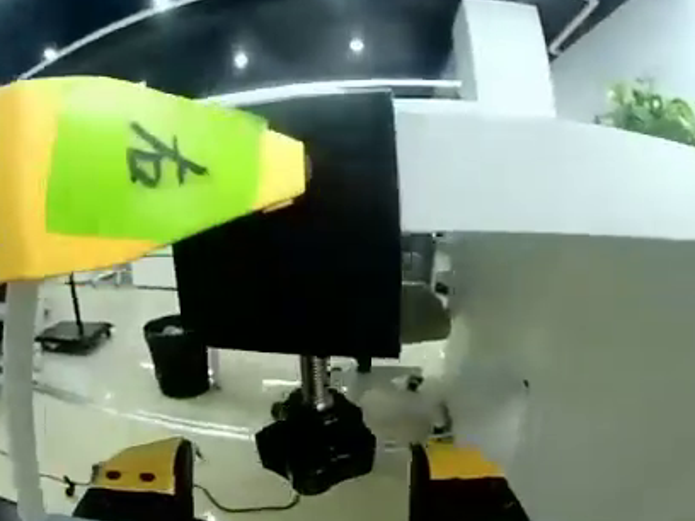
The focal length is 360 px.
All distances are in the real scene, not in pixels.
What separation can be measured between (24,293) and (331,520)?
821mm

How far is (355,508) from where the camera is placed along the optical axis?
753mm

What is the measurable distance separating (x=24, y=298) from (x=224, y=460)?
761 millimetres

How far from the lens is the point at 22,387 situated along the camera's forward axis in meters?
0.377

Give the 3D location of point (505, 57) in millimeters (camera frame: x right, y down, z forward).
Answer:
(1425, -1765, 2563)

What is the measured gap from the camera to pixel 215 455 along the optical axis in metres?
0.923

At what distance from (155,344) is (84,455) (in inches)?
20.52

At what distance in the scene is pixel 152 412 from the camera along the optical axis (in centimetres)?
110.0

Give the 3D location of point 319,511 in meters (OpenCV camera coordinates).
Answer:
(-0.052, 0.625, 0.736)

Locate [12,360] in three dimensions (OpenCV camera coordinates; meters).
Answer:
(-0.526, 0.158, 0.367)

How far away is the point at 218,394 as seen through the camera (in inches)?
50.45

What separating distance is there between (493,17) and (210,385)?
351.0 cm

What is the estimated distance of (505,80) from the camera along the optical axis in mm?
2606

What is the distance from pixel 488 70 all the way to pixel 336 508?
3168 mm

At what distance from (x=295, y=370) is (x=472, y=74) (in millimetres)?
2782

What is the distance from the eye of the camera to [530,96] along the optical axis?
2602 millimetres

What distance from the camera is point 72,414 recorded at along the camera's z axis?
0.977 metres

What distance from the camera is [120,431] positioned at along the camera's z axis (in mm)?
951
